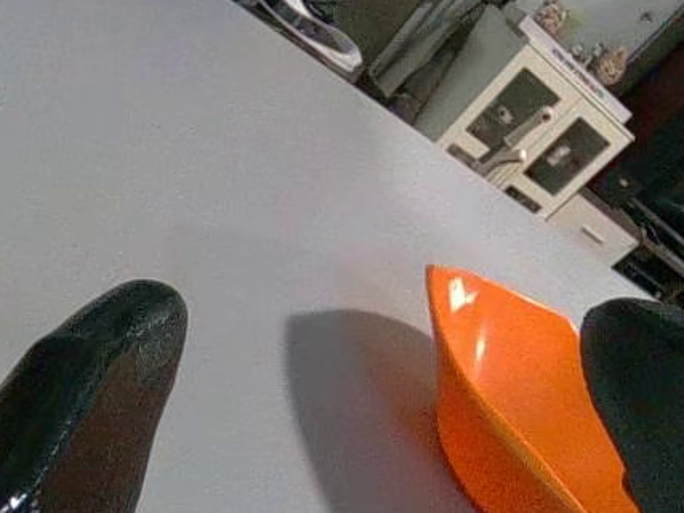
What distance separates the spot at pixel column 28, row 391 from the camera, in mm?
66 mm
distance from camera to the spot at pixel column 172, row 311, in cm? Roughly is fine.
9 cm
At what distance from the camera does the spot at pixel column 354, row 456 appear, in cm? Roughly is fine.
26 cm
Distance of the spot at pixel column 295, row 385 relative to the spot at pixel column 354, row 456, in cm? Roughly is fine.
4 cm
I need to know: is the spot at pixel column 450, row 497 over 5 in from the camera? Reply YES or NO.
YES
